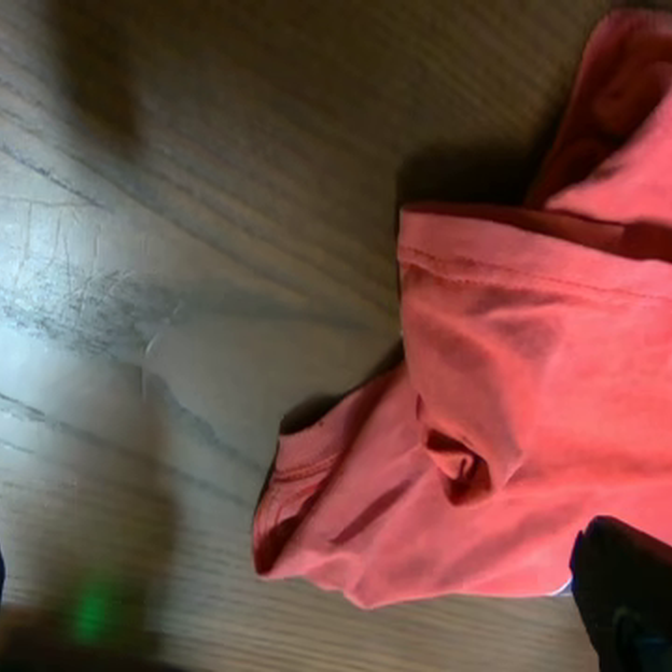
Should the jaws be shifted right to match up with the red fabric near [633, 383]?
A: Yes
B: No
=> A: Yes
How far ahead, along the approach direction, is the red fabric near [633, 383] from the gripper fingers?
A: 13 cm
B: 41 cm
C: 75 cm
D: 23 cm
=> A: 13 cm
